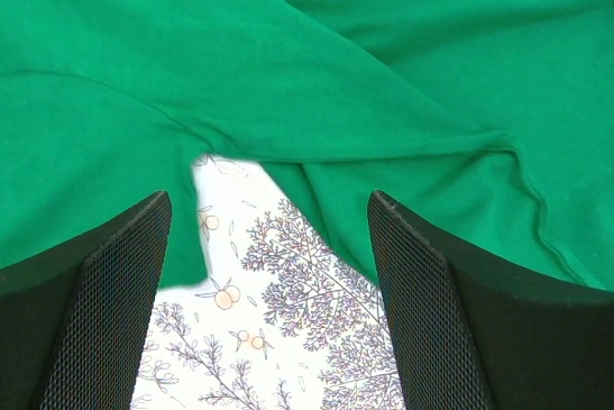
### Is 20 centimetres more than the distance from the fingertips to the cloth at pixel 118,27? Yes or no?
yes

